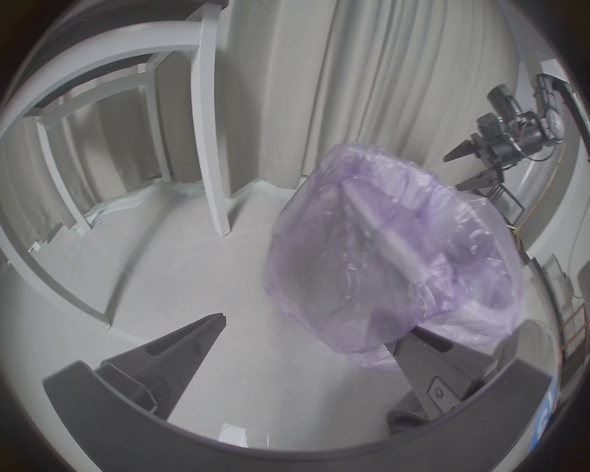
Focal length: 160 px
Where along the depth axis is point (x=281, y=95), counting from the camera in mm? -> 332mm
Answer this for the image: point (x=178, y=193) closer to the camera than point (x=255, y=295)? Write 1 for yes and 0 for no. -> 0
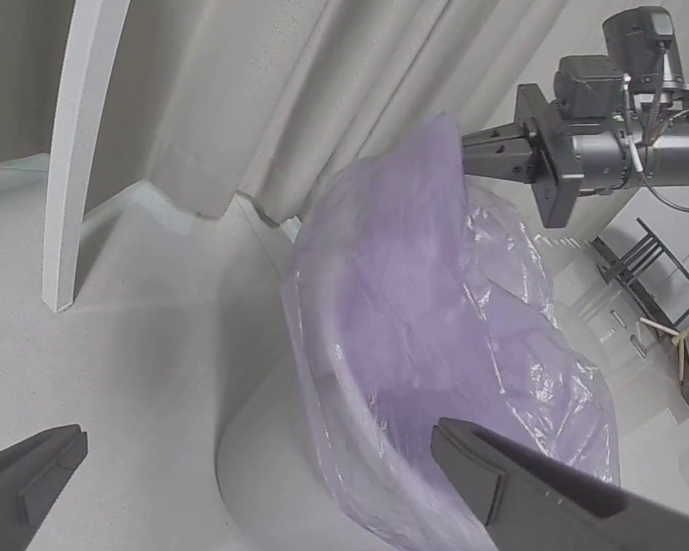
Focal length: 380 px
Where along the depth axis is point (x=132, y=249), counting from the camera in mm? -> 450mm
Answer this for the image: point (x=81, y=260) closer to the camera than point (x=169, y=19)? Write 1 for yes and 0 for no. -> 0
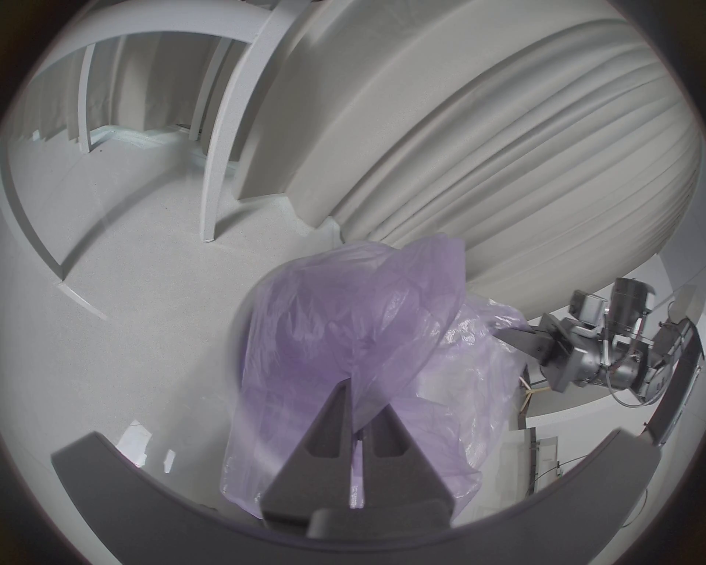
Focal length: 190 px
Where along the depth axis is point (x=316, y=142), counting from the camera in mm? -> 379mm
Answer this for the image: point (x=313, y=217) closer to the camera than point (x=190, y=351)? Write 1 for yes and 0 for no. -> 0
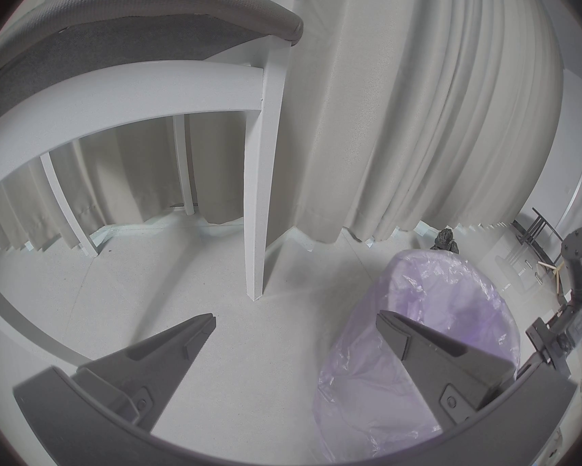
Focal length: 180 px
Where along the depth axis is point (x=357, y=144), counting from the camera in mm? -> 349mm
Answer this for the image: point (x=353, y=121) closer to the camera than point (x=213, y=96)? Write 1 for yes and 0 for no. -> 0
